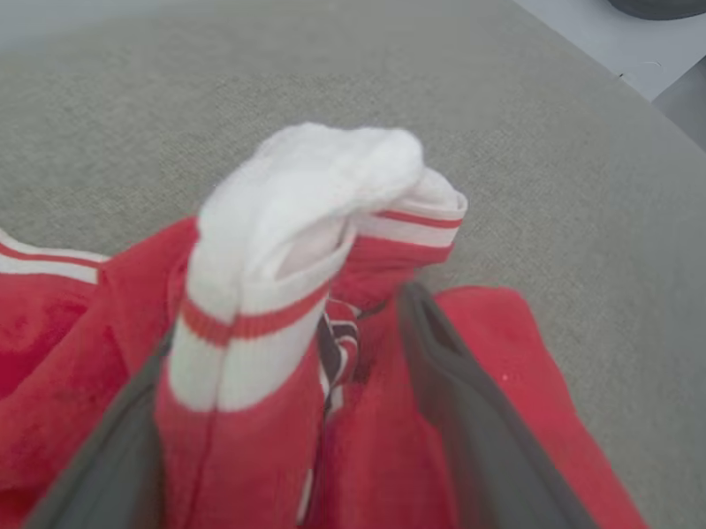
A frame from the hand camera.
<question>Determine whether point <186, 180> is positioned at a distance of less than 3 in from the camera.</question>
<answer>No</answer>
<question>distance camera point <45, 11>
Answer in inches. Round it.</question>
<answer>14 in</answer>
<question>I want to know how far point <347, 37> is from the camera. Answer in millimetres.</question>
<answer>318 mm</answer>
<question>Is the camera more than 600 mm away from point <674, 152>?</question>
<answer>No</answer>
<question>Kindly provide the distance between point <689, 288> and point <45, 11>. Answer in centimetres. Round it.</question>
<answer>55 cm</answer>
